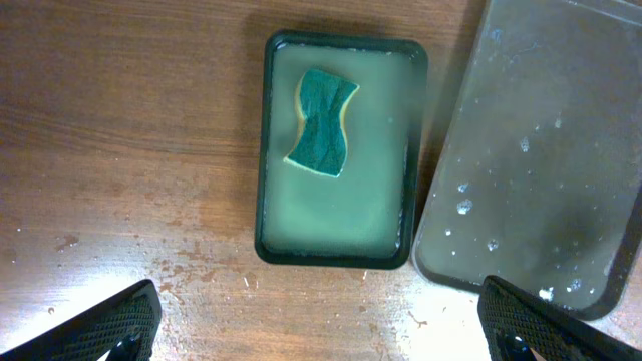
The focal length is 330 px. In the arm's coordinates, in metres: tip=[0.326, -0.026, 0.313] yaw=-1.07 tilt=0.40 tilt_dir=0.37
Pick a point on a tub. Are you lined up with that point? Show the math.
Tub: pixel (263, 150)
Spot straight below the gripper: (309, 193)
Error right in the picture ≈ -0.058 m
Error up in the picture ≈ 0.053 m
Picture right, in the arm's axes = (cos(yaw), sin(yaw)) = (cos(-1.07), sin(-1.07)) = (0.480, -0.877)
Picture up, in the arm's axes = (-sin(yaw), cos(yaw)) = (0.877, 0.480)
Move = error right * picture right + error up * picture up = -0.058 * (0.480, -0.877) + 0.053 * (0.877, 0.480) = (0.019, 0.076) m
Goal = tip + move = (0.326, -0.026) + (0.019, 0.076) = (0.345, 0.050) m
Distance to move = sqrt(0.019^2 + 0.076^2) = 0.078 m
Lined up (within 0.02 m)? 0.078 >= 0.02, so no
